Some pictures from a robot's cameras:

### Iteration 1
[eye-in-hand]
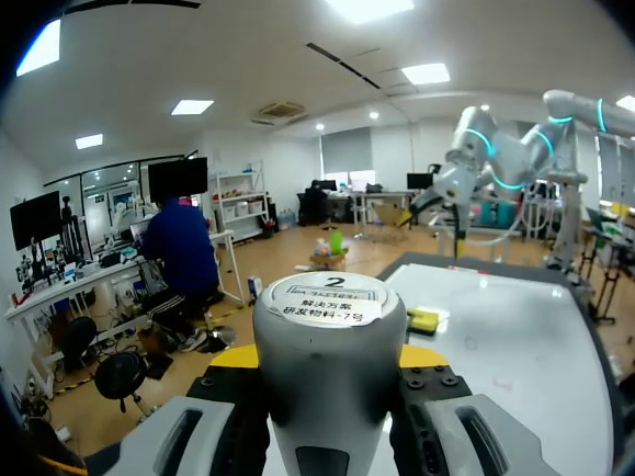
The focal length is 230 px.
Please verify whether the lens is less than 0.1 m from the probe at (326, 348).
yes

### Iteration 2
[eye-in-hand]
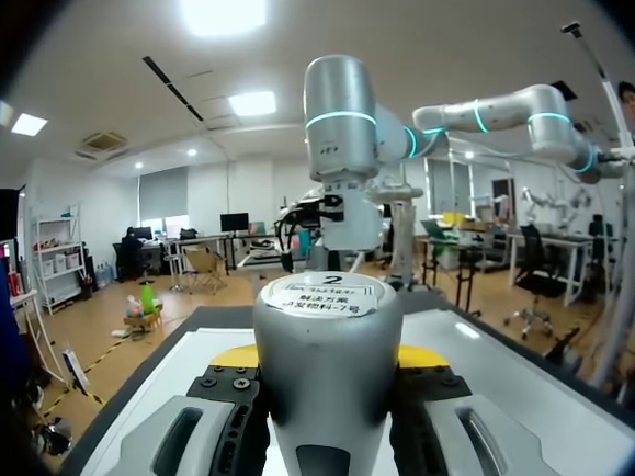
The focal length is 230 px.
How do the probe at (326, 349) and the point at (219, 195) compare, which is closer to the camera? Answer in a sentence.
That would be the probe at (326, 349).

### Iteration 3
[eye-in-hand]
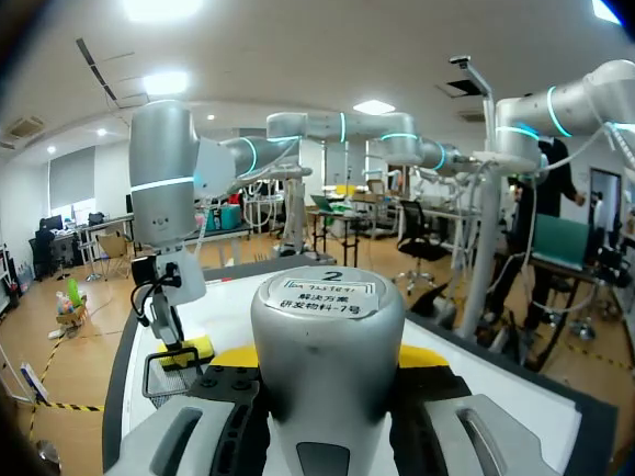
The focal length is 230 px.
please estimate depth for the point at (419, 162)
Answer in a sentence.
I'd say 0.73 m.
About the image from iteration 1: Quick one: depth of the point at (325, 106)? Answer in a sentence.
The point at (325, 106) sits about 4.03 m away.
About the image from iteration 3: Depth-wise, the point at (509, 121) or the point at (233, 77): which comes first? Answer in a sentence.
The point at (509, 121) is closest.
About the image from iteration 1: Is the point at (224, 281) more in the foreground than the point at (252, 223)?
yes
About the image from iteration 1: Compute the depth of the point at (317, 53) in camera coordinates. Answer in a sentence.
The point at (317, 53) sits about 2.04 m away.
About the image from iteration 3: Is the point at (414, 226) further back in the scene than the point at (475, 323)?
yes
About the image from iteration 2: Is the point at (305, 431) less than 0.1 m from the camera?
yes
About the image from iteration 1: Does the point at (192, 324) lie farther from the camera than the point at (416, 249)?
no
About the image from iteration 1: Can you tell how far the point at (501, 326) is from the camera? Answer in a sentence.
Its depth is about 0.35 m.
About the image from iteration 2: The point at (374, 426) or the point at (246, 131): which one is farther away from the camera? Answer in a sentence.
The farther one is the point at (246, 131).
